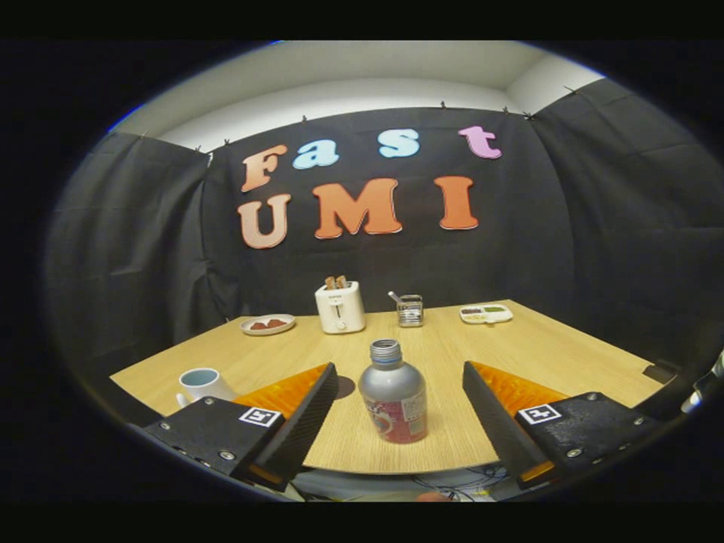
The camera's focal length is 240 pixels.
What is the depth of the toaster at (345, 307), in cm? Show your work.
True size ≈ 13.5 cm
Edges: (318, 312), (362, 304)
Size in pixels = sqrt((362 - 318)^2 + (312 - 304)^2) = 45 px
Distance from the camera = focal length * true size / size in pixels = 240 * 13.5 / 45 = 72.0 cm
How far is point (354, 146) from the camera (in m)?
0.910
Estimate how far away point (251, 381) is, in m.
0.401
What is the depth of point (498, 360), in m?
0.433
